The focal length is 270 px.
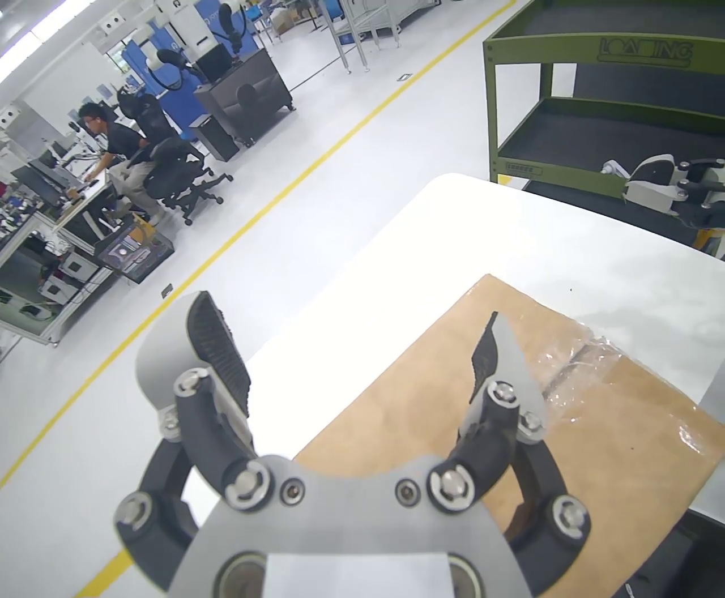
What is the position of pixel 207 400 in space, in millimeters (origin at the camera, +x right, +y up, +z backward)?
(-43, -29, -78)

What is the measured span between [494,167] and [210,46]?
139.42 inches

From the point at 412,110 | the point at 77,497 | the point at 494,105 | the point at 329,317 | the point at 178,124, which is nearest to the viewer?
the point at 329,317

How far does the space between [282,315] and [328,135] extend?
1.89 meters

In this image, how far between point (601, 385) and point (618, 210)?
0.81 m

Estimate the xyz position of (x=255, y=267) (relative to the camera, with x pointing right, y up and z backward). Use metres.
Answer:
(-0.664, 0.234, -1.853)

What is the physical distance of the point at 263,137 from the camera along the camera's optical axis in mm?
3103

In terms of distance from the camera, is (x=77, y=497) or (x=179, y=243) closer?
(x=77, y=497)

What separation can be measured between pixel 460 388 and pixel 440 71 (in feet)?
9.93

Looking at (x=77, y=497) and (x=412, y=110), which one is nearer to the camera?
(x=77, y=497)

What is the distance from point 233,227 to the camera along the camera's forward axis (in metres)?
2.26

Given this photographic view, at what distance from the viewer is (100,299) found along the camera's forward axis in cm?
261.6

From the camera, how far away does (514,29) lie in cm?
61.7

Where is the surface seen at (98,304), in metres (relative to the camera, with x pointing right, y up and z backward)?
(-2.550, -0.039, -2.581)

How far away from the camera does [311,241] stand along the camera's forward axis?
1.76m

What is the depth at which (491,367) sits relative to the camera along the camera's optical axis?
0.322 ft

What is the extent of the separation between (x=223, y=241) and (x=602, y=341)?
2.42m

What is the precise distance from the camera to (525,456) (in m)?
0.08

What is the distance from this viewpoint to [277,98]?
3.04 m

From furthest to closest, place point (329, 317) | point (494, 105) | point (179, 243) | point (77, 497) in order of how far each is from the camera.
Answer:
point (179, 243), point (77, 497), point (494, 105), point (329, 317)

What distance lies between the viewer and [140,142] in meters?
2.49

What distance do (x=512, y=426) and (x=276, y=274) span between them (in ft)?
5.74

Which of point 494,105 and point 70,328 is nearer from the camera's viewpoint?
point 494,105
